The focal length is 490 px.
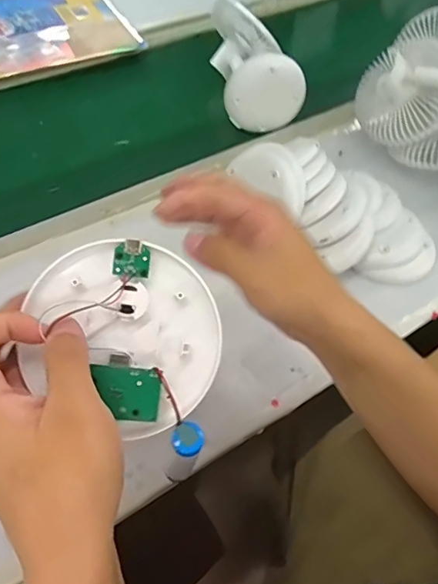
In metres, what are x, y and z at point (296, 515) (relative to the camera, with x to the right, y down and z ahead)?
(0.092, 0.264, 0.576)

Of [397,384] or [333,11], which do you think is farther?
[333,11]

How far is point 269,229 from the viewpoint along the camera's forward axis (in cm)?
31.6

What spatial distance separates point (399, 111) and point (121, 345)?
0.523m

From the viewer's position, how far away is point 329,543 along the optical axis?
1.798 ft

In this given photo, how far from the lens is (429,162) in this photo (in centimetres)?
64.0

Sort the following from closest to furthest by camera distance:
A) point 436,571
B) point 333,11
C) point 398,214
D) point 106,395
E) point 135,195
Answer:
point 106,395, point 436,571, point 398,214, point 135,195, point 333,11

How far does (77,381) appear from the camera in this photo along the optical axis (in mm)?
232

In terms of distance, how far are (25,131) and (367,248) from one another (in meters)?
0.493

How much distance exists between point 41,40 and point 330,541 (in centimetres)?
84.7

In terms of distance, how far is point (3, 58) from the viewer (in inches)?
30.57

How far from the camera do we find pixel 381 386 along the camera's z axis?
1.106 ft

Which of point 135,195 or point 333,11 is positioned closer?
point 135,195

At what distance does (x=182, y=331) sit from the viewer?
11.27 inches

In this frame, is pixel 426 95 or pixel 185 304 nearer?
pixel 185 304

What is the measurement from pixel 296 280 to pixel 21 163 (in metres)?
0.488

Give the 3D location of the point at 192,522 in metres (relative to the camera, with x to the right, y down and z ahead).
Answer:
(-0.042, 0.373, 0.791)

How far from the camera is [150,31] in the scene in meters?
0.898

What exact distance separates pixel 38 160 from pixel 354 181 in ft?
1.349

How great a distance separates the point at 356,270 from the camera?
0.561 meters

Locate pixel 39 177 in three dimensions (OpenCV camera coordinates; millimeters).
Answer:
(-239, -153, 664)

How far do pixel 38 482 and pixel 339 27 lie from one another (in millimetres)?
1179

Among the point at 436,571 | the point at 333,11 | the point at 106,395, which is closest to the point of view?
the point at 106,395
